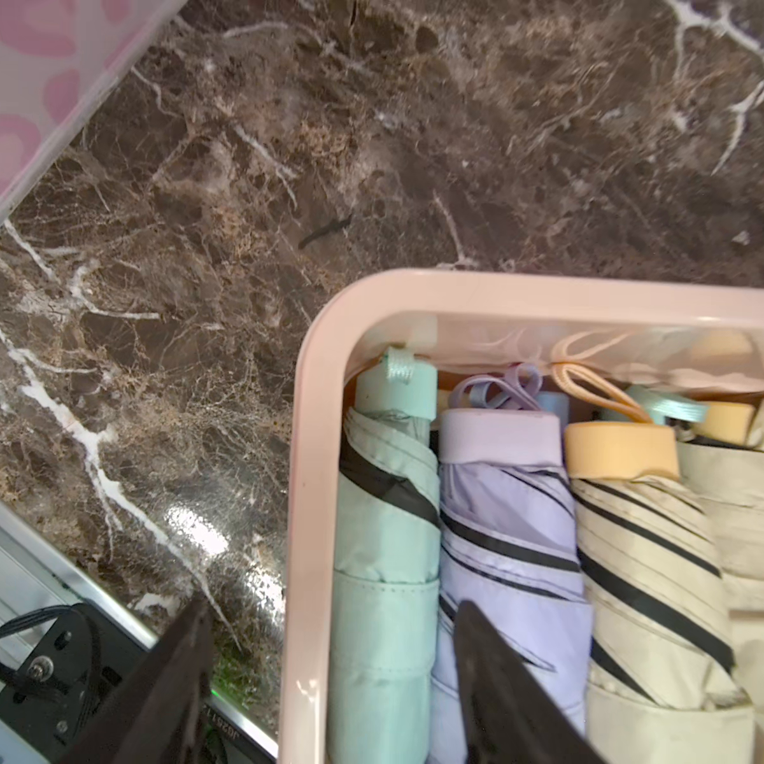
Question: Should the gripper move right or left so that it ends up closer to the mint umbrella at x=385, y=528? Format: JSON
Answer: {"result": "right"}

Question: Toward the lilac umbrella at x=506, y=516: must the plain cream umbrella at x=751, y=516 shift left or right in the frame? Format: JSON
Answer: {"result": "left"}

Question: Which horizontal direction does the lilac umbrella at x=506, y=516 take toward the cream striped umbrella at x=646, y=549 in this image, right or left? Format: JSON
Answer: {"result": "right"}

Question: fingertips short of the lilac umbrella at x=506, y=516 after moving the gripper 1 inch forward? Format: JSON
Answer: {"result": true}

